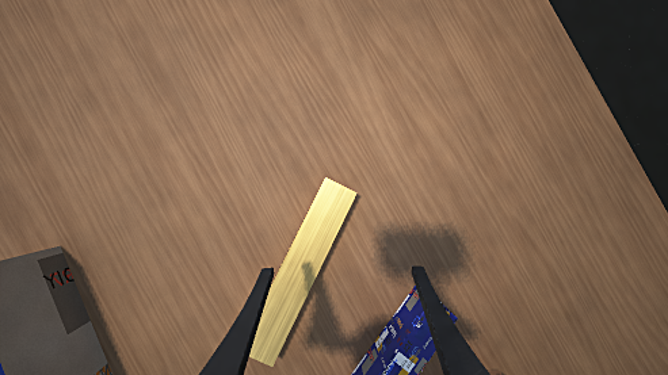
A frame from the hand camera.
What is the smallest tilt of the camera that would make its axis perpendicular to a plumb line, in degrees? 87 deg
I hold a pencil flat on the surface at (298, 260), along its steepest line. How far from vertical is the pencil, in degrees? 90 deg
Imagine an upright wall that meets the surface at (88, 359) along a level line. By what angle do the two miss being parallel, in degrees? 0 deg
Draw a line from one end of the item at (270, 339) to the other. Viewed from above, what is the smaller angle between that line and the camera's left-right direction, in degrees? 64 deg
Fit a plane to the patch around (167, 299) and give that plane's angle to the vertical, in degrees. 90 deg
